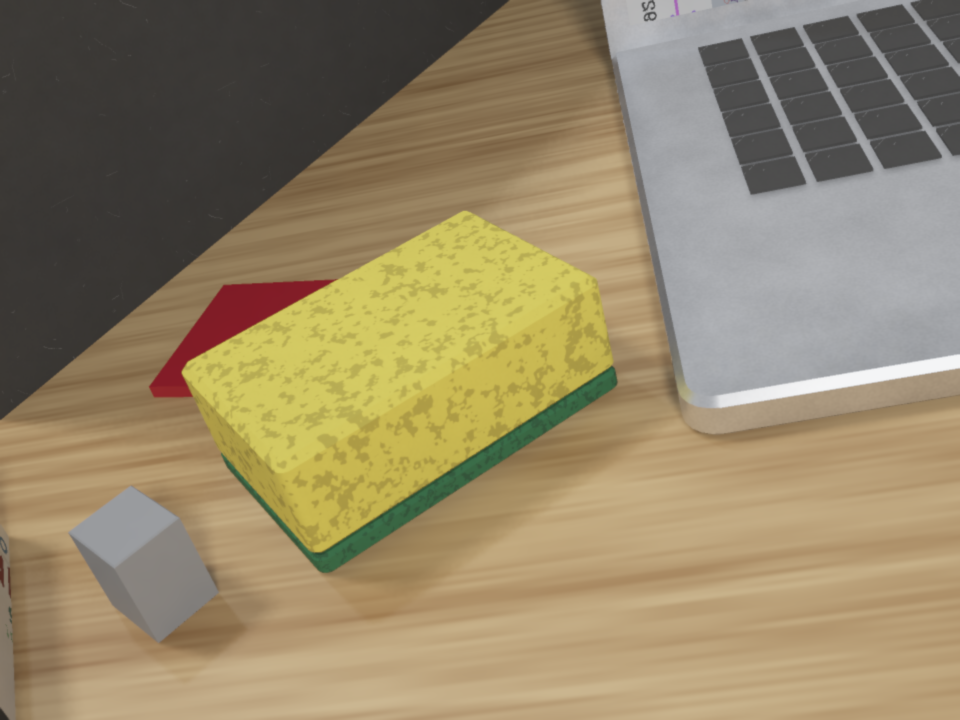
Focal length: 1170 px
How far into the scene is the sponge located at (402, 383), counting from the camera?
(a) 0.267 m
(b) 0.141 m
(a)
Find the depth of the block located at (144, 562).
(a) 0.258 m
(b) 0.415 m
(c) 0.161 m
(a)
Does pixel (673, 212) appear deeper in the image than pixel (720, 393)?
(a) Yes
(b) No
(a)
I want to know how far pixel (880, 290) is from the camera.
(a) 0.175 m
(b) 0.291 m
(b)
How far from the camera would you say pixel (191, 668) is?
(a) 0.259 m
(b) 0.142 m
(a)
